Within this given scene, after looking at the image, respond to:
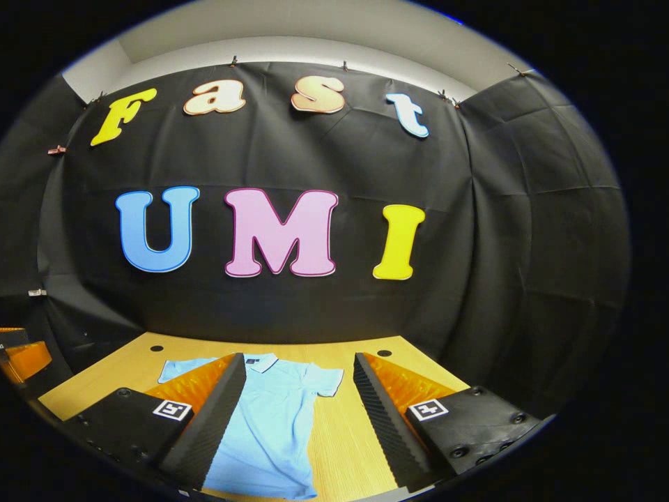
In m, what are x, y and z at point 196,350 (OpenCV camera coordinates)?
(-0.469, 0.398, 0.598)

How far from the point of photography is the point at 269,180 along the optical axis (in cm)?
64.0

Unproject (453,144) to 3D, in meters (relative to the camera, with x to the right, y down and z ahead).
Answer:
(0.583, -0.560, 0.836)

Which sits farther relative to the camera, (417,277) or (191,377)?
(417,277)

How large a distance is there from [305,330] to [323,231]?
1.342 feet

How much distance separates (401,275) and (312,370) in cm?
48.5

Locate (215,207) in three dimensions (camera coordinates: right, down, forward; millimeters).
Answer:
(-355, -154, 597)

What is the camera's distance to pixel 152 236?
1.766 feet

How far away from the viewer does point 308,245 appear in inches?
27.51

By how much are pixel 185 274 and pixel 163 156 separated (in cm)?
46.5

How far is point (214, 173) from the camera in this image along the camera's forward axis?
1.909 feet

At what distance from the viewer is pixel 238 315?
68.8 centimetres

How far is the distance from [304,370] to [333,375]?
93 mm

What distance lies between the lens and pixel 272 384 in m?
0.48

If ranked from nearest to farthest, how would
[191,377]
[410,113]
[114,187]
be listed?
[191,377], [114,187], [410,113]

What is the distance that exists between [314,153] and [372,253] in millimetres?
427

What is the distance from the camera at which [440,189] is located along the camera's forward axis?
815mm

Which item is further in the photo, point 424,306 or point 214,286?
point 424,306

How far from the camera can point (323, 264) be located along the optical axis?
2.369ft

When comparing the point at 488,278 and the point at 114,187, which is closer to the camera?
the point at 114,187

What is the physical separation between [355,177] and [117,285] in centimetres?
98.3

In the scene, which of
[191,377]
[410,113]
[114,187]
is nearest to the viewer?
[191,377]

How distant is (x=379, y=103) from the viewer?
0.73m
